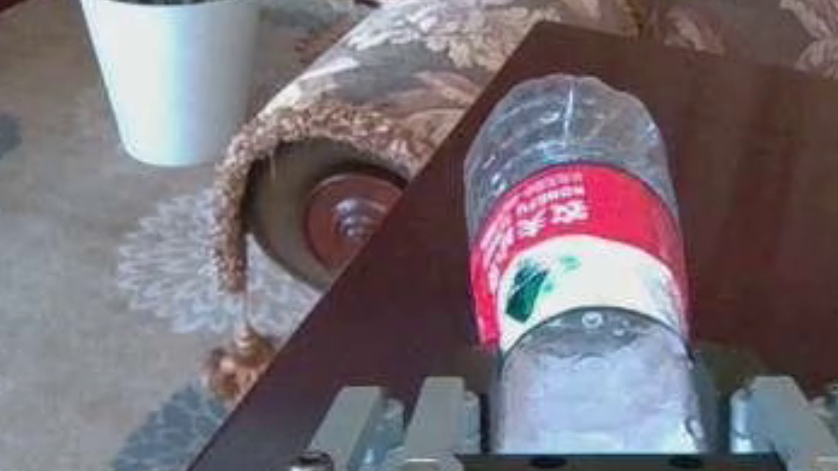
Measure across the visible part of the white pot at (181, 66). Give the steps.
Actual span: about 27.1 cm
Edge pixels: (100, 66), (252, 66)
Span in the image = 252 - 100 = 152 px
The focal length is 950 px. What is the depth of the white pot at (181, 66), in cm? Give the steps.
Distance = focal length * actual span / span in the image = 950 * 27.1 / 152 = 169.4 cm
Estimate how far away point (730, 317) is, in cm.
30.9
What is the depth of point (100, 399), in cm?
131.6
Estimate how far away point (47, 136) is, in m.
1.885
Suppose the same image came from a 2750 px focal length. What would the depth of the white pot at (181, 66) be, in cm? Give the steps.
Distance = focal length * actual span / span in the image = 2750 * 27.1 / 152 = 490.3 cm
